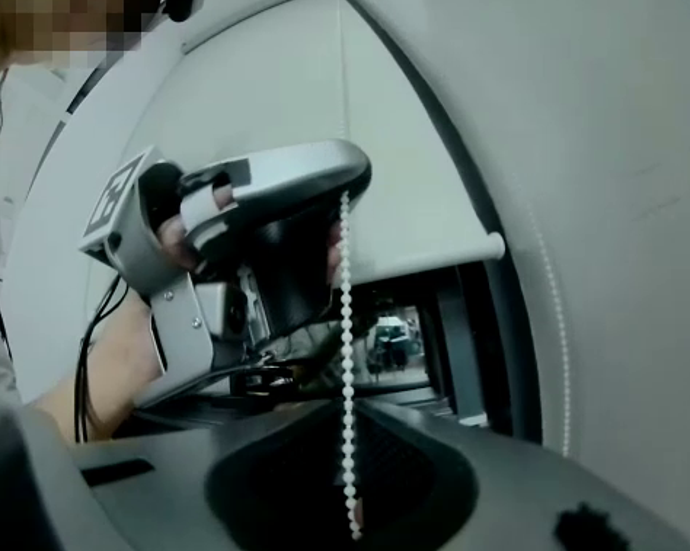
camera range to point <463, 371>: 213 mm
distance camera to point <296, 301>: 144 mm
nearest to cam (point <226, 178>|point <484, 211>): Point <226, 178>
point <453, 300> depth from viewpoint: 236 mm
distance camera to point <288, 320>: 141 mm
